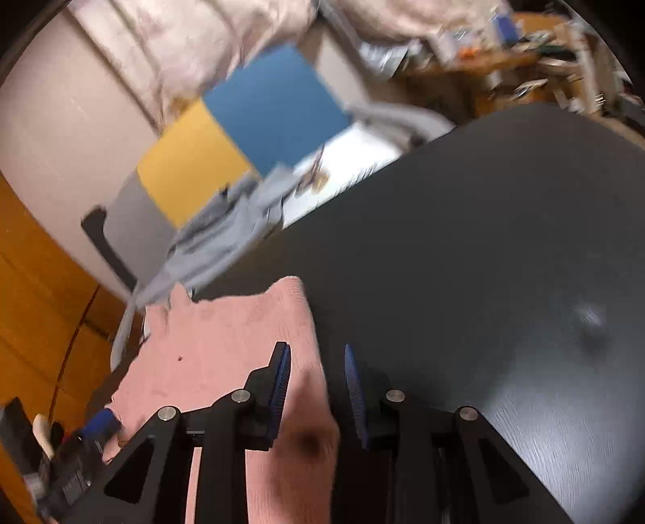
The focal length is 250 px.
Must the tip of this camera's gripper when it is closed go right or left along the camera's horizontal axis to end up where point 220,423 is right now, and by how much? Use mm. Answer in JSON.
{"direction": "left", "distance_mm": 31}

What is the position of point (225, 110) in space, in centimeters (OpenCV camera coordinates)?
(-32.0, -58.8, 66.6)

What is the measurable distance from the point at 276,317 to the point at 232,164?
727mm

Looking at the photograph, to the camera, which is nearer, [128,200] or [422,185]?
[422,185]

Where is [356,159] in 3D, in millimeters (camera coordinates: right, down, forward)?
(102, -316, 586)

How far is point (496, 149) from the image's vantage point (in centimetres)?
23.8

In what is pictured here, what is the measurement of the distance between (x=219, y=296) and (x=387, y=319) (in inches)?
11.26

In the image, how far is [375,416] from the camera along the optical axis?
74 millimetres

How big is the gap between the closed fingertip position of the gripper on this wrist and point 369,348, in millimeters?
81

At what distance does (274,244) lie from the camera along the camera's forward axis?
0.381m

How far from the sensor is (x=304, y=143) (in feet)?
2.471

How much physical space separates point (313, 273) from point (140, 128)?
115.9cm

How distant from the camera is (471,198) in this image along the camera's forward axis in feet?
0.725

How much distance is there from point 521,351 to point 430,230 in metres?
0.149

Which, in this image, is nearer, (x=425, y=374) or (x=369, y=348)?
(x=425, y=374)

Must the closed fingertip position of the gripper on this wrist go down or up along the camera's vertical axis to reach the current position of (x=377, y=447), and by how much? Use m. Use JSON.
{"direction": "down", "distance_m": 0.019}

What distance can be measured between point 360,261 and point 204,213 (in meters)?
0.670

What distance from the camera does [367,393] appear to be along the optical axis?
8.5 cm

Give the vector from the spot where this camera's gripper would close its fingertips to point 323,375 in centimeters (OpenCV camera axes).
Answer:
(0.3, 4.1, 6.1)

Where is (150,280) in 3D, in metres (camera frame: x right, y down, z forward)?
(-0.787, 0.002, 0.972)

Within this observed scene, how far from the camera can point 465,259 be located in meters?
0.190

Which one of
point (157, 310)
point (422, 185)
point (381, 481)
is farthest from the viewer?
point (157, 310)

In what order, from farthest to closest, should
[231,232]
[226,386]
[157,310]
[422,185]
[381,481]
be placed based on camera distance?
[231,232] > [157,310] > [422,185] > [226,386] > [381,481]

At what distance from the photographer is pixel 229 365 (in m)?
0.240

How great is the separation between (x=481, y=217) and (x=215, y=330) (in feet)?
1.087

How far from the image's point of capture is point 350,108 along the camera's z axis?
0.718 metres

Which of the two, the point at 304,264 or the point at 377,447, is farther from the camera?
the point at 304,264
